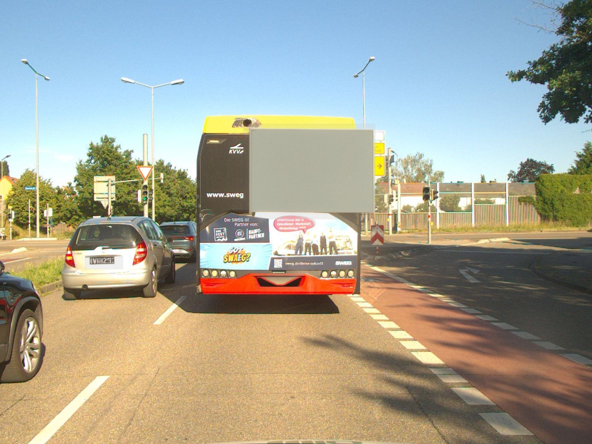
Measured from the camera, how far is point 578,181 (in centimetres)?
6710

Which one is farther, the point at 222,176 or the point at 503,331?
the point at 222,176

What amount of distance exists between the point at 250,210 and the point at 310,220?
93 cm

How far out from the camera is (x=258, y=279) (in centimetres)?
906

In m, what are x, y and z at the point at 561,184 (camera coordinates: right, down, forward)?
(29.33, -3.99, 66.77)

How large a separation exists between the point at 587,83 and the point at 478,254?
11437mm

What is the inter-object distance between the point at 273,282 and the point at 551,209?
63.7 m

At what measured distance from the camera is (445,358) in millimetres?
6730

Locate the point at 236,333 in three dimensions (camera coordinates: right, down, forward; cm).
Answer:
(-81, 144, 803)

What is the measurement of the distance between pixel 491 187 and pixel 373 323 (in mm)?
61287

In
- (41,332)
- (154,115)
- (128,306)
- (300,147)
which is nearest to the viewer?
(41,332)

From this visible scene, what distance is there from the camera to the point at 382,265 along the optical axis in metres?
19.9

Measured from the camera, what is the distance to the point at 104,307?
10.7 metres

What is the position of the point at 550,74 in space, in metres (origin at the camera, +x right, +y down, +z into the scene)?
(6.15, -3.40, 14.57)

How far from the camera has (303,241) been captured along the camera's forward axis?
9.05 m

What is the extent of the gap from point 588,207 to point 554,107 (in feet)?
189

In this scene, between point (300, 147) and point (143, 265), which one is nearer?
point (300, 147)

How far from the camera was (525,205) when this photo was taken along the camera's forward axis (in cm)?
6683

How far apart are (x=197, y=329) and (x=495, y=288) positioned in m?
8.13

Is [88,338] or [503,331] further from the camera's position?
[503,331]

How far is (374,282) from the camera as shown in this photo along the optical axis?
14765 millimetres

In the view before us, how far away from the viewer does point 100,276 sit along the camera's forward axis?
1121cm

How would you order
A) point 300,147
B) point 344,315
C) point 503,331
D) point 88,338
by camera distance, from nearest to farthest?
point 88,338
point 503,331
point 300,147
point 344,315
